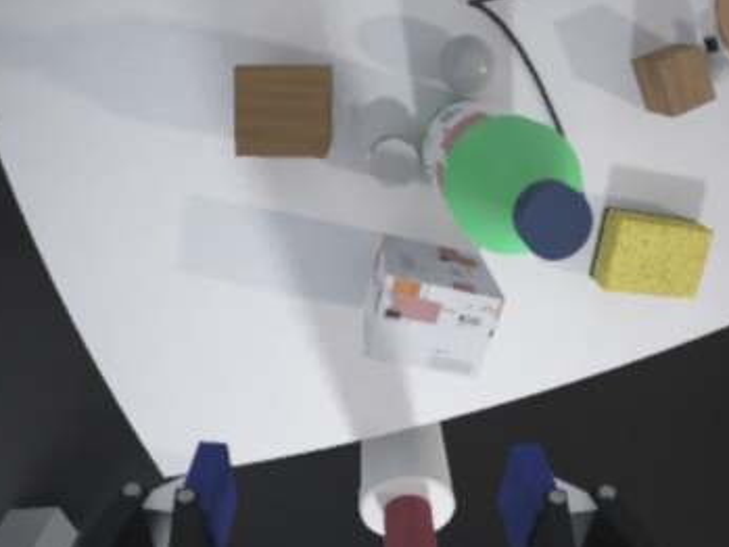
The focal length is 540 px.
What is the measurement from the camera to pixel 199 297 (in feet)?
1.362

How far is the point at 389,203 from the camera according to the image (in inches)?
15.22

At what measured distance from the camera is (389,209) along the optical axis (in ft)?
1.274

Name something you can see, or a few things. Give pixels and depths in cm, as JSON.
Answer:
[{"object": "sponge", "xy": [650, 253], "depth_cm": 36.8}, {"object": "bottle", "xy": [502, 176], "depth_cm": 22.0}, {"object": "cylinder", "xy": [393, 161], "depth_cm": 35.3}, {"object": "ball", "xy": [466, 63], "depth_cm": 31.2}, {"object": "box", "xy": [429, 307], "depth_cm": 32.9}, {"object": "cube", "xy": [283, 111], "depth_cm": 30.7}]

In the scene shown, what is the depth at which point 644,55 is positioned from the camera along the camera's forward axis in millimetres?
340

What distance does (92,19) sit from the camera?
33.1 centimetres

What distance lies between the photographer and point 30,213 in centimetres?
38.7

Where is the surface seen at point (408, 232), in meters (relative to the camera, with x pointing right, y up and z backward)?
(0.032, 0.030, -0.395)

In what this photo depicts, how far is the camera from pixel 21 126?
0.359m

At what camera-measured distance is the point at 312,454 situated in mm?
1429

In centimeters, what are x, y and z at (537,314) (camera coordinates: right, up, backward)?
(14.1, -3.3, -42.1)
